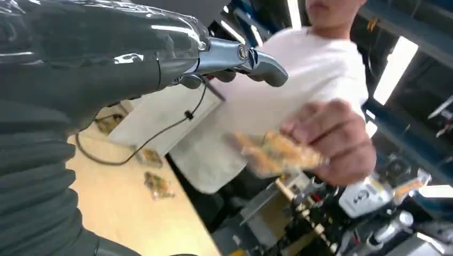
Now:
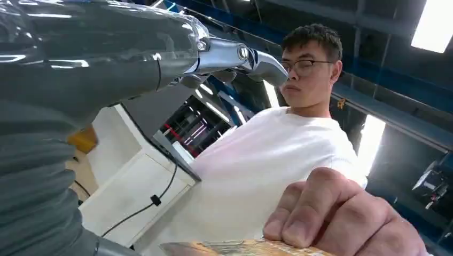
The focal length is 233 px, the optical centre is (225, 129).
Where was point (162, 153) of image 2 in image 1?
hidden
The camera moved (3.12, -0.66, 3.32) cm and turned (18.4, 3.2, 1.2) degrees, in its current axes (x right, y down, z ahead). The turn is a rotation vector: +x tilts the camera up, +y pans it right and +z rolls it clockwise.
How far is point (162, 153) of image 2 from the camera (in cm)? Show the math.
Match in image 1: hidden, so can't triangulate
Depth ≈ 53.2 cm
